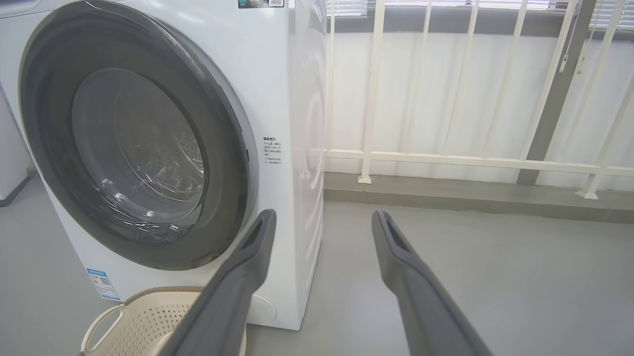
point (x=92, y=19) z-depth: 32.8 centimeters.
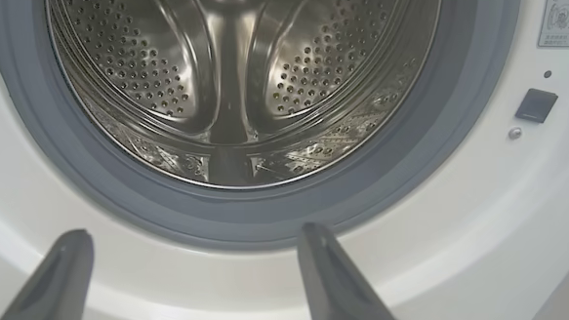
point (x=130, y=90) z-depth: 62.9 centimeters.
